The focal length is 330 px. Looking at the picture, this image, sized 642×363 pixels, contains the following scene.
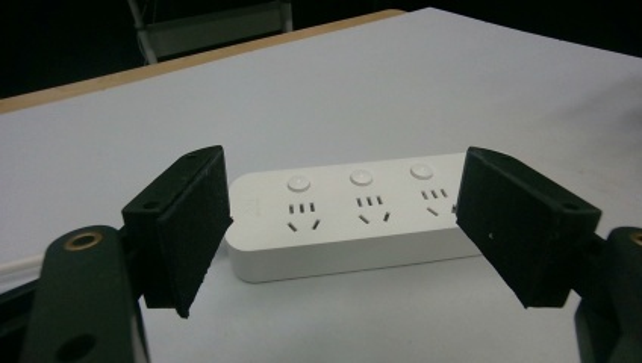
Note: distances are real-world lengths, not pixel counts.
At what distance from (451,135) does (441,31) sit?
0.37 meters

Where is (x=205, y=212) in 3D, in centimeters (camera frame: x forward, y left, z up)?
(9.0, 3.1, -0.9)

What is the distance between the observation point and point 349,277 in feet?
0.64

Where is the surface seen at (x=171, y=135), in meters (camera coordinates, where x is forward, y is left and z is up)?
(0.321, 0.145, 0.045)

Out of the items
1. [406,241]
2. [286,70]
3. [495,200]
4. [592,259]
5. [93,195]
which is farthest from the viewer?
[286,70]

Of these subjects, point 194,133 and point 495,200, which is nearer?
point 495,200

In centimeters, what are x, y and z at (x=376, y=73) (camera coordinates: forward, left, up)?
(43.2, -7.5, 14.2)

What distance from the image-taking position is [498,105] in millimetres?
352

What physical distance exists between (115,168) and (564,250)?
1.022ft

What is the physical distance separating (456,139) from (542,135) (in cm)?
8.3

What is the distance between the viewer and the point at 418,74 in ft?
1.40

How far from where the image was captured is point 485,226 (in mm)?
96

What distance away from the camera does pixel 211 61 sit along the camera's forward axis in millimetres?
483

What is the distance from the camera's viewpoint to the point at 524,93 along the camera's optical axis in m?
0.38

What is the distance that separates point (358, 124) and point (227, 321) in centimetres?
22.0

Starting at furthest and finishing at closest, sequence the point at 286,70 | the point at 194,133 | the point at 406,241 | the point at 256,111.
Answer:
the point at 286,70 > the point at 256,111 > the point at 194,133 > the point at 406,241

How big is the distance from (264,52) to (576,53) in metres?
0.47

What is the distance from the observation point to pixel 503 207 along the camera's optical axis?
0.09m

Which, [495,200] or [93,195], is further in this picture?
[93,195]

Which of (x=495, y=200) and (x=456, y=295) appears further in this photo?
(x=456, y=295)

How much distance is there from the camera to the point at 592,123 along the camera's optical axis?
32.1 cm

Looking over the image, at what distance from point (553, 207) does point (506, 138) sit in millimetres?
262

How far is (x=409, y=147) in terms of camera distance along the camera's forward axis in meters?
0.29
